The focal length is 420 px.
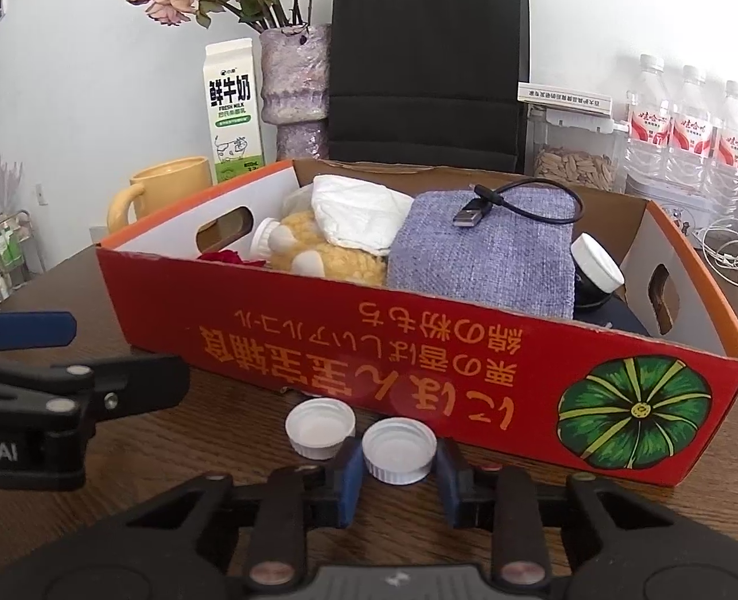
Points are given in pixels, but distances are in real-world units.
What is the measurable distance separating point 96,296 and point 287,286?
0.27m

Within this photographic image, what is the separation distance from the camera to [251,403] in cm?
20.0

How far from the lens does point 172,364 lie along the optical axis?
132 mm

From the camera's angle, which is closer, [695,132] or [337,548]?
[337,548]

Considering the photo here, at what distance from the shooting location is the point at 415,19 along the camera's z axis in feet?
1.45

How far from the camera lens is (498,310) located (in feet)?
0.43

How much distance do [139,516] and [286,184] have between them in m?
0.35

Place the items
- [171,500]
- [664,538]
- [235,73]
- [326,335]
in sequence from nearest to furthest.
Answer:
[664,538]
[171,500]
[326,335]
[235,73]

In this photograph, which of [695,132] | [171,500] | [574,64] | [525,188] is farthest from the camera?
[574,64]

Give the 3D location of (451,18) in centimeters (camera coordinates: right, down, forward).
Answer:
(8.9, -33.9, 42.2)

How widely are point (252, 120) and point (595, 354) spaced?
0.57 m

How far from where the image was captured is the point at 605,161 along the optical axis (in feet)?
1.36

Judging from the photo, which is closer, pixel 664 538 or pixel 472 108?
pixel 664 538

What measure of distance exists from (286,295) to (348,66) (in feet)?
1.51

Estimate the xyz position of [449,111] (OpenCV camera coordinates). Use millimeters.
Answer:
(93, -230, 475)

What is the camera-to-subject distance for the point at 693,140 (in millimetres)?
394

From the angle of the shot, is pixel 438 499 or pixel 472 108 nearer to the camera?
pixel 438 499

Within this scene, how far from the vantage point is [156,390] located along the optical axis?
12.5 cm

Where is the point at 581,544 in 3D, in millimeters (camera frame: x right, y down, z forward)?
(41, 47, 65)

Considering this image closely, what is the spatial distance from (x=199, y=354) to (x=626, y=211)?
12.49 inches

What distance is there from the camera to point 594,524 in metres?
0.06

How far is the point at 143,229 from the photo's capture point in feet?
0.81

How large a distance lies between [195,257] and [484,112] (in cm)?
35.8
